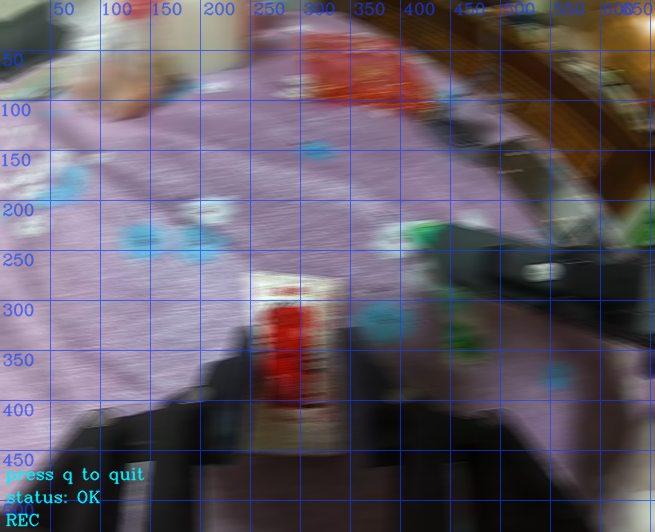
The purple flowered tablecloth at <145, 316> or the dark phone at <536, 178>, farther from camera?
dark phone
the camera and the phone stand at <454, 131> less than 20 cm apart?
no
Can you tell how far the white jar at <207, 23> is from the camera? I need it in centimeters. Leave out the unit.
20.4
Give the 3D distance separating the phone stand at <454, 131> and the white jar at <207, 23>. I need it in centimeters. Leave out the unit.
24.2
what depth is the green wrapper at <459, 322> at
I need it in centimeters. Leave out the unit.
15.1
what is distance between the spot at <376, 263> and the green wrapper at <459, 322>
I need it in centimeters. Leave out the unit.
5.4
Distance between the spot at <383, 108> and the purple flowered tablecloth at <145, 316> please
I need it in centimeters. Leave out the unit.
24.5
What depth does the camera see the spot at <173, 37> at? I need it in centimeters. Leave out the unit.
20.3
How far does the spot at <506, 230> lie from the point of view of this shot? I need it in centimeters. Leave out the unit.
19.8
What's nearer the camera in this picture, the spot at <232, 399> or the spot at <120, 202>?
spot at <232, 399>
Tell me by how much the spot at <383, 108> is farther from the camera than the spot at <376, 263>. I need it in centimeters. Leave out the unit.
9.1
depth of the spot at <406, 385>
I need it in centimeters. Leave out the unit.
12.8
